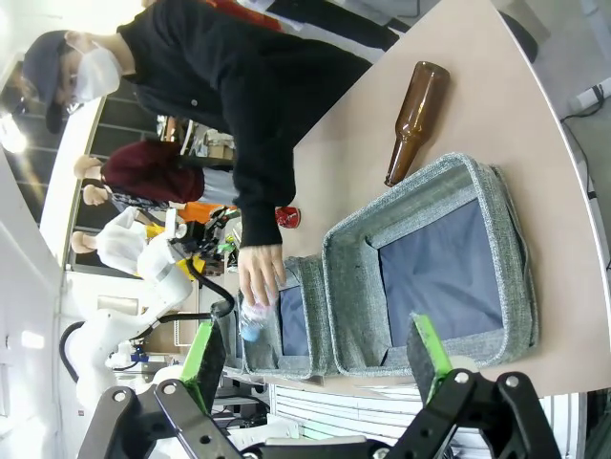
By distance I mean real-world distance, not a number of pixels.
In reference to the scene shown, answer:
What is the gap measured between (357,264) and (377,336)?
0.405 feet

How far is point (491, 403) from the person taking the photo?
8.7 centimetres

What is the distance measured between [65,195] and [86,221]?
1.991ft

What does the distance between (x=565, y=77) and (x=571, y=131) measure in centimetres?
21.2

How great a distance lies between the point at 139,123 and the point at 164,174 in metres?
5.135

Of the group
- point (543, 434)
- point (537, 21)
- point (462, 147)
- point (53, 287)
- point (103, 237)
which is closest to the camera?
point (543, 434)

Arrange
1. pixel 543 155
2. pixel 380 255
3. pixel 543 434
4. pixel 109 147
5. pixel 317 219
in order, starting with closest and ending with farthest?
pixel 543 434
pixel 543 155
pixel 380 255
pixel 317 219
pixel 109 147

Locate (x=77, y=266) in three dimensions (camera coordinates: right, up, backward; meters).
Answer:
(-4.023, -0.506, -5.151)

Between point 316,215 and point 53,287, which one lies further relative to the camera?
point 53,287

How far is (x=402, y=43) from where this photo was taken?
549mm

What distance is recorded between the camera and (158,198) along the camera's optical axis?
2157 millimetres

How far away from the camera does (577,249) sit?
28.3cm

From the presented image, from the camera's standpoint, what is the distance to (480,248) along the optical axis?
0.387 m

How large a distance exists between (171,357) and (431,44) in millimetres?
2834

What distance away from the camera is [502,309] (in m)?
0.278

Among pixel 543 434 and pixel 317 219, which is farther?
pixel 317 219

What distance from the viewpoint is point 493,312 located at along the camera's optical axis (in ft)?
1.180

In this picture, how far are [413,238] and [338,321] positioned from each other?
17.0 centimetres

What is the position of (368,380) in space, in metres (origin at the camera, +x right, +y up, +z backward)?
(0.103, -0.236, -0.533)

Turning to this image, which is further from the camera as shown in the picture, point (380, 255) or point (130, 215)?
point (130, 215)

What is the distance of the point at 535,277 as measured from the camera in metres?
0.326

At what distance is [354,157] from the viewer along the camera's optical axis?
0.653 m

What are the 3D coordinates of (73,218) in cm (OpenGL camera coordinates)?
(-404.3, 33.2, -506.7)
